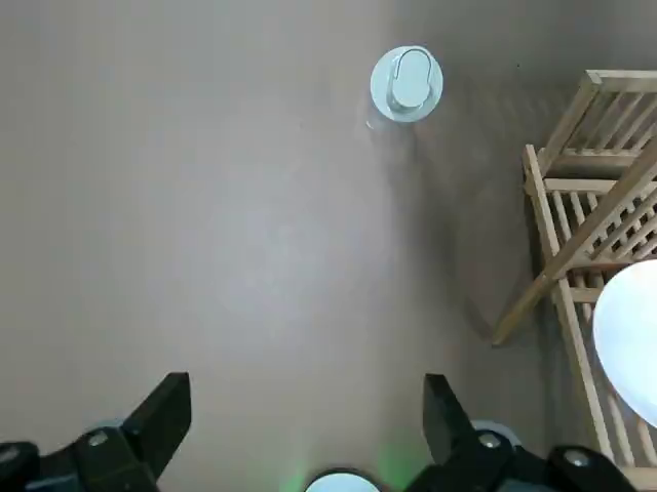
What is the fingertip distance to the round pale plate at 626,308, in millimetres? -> It's 421 millimetres.
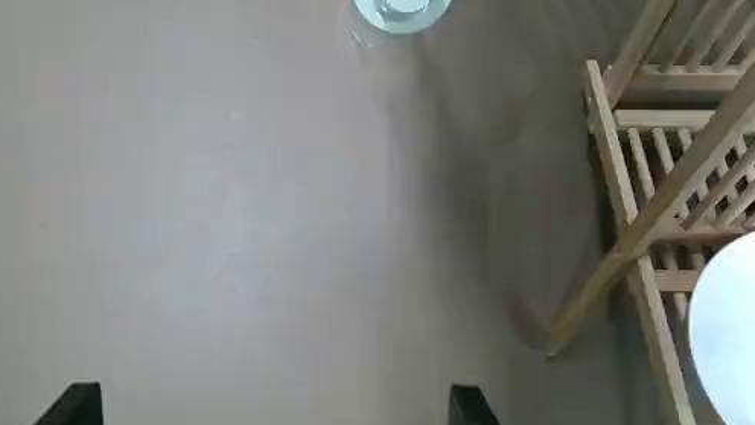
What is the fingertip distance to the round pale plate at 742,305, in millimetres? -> It's 420 millimetres.
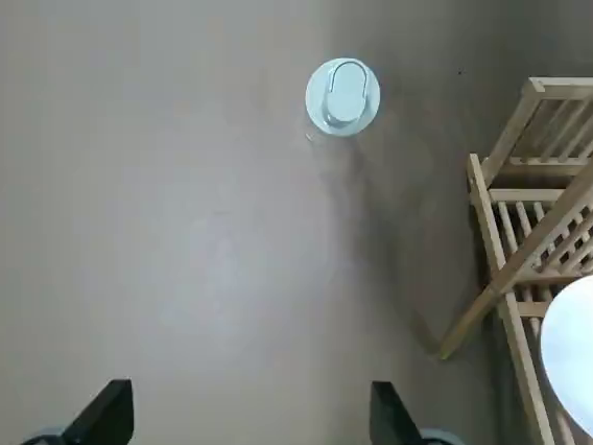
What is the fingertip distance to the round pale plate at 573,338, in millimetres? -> It's 409 millimetres.
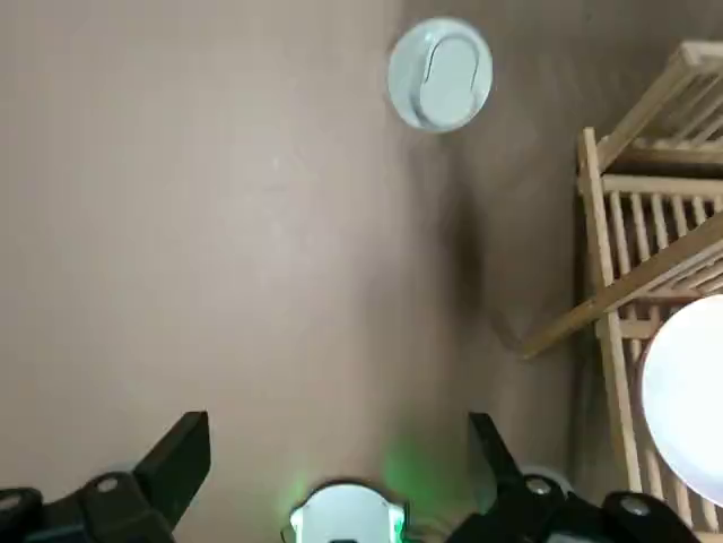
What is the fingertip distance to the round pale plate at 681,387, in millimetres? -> It's 383 millimetres.
